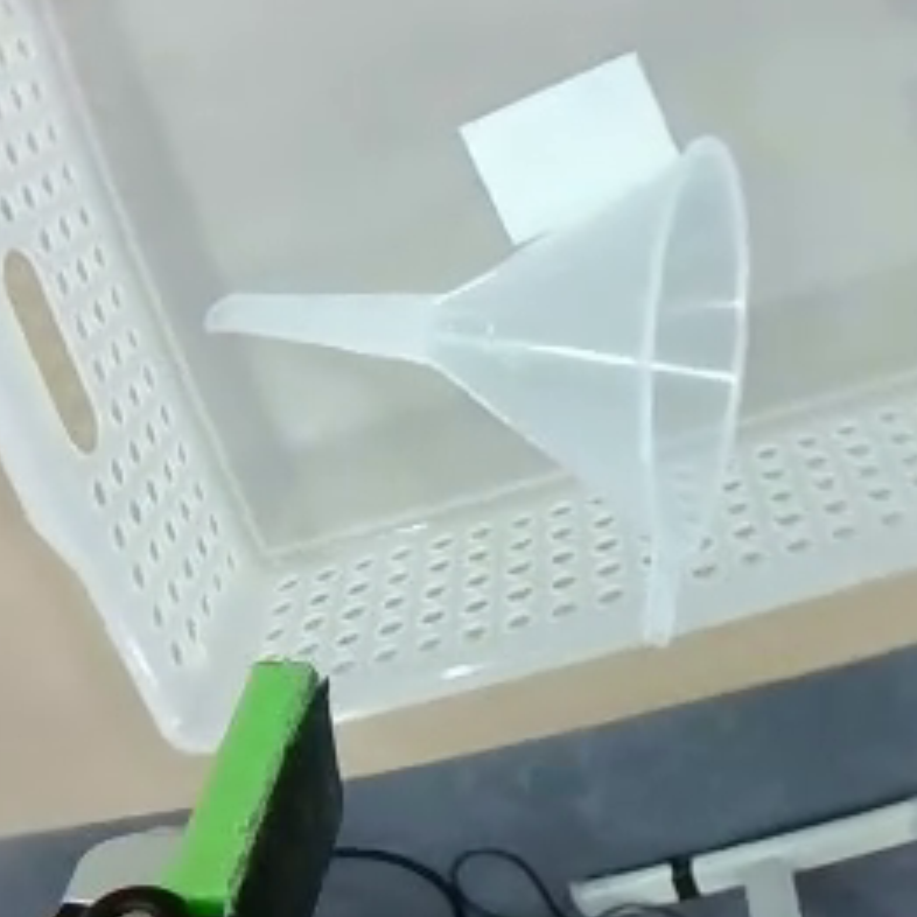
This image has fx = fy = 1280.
The longest side of the white label is approximately 5 centimetres.
In reality, the white label is 4 centimetres wide.
The scene depth at the white label is 33 centimetres.
